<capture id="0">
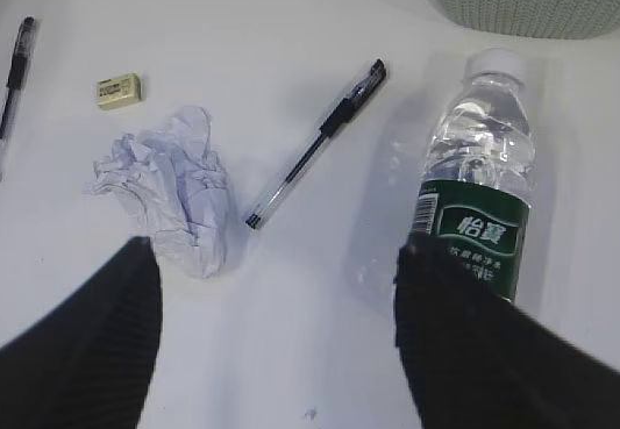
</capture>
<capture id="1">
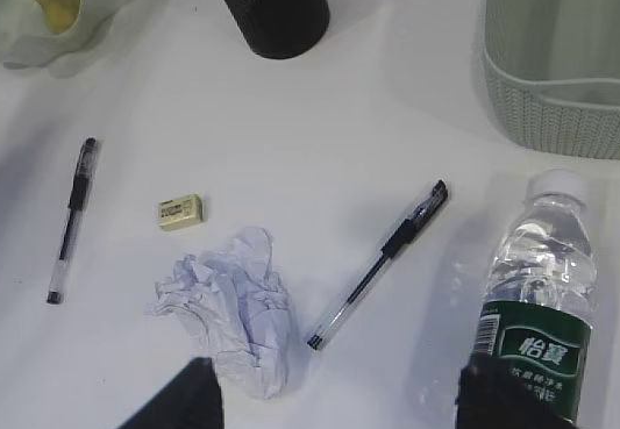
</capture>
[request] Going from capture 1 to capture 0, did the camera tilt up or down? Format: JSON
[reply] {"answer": "down"}
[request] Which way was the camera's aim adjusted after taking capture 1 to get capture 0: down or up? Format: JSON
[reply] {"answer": "down"}
